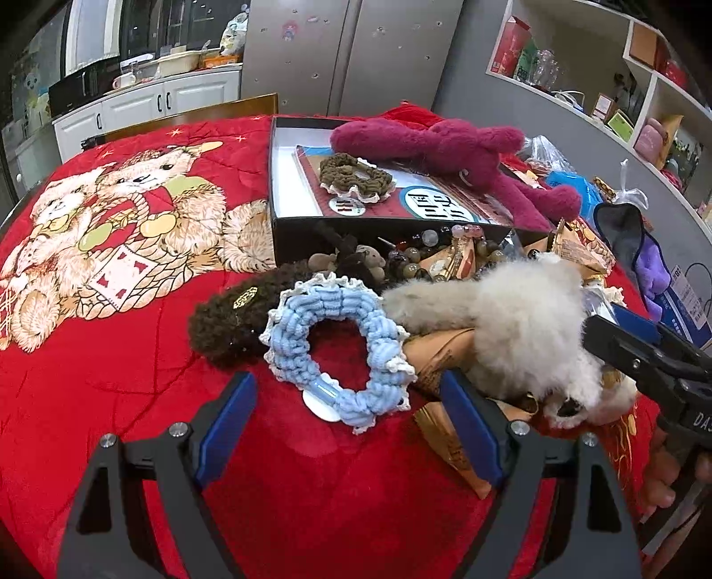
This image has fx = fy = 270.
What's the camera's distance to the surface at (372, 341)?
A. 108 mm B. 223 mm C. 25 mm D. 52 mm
A
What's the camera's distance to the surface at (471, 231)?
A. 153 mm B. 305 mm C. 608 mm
A
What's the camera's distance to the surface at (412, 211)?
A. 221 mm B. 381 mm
A
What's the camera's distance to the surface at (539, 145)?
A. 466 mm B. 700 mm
A
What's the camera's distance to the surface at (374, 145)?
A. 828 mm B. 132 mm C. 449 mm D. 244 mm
D
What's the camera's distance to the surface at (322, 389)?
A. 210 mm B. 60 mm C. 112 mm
C
